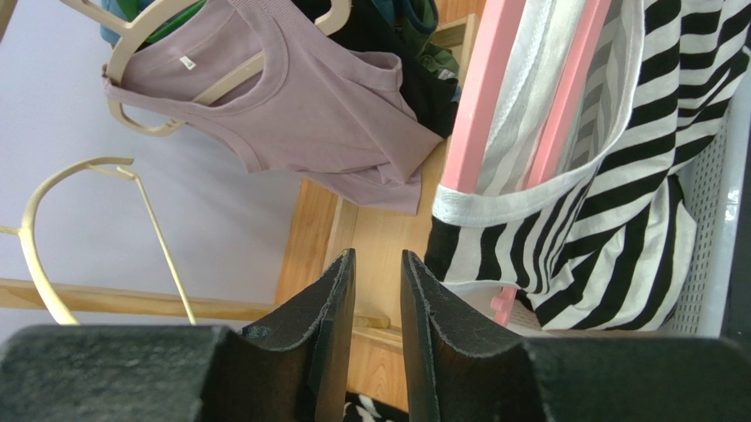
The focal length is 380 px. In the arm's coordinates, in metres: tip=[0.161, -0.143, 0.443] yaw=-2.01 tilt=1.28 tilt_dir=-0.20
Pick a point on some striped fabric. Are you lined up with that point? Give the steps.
Striped fabric: at (582, 239)
Going straight down, the gripper lands at: (582, 316)
Gap right in the picture ≈ 0.016 m
Gap up in the picture ≈ 0.079 m
Picture right, in the arm's axes = (cos(yaw), sin(yaw)) = (cos(-2.01), sin(-2.01)) = (-0.425, -0.905)
Picture up, in the arm's axes = (-sin(yaw), cos(yaw)) = (0.905, -0.425)
Move = gap right * picture right + gap up * picture up = 0.016 * (-0.425, -0.905) + 0.079 * (0.905, -0.425) = (0.065, -0.048) m
Target = tip + move = (0.161, -0.143) + (0.065, -0.048) = (0.226, -0.191) m
Distance to move = sqrt(0.065^2 + (-0.048)^2) = 0.081 m
Lined up (within 0.02 m)? 0.081 >= 0.02, so no
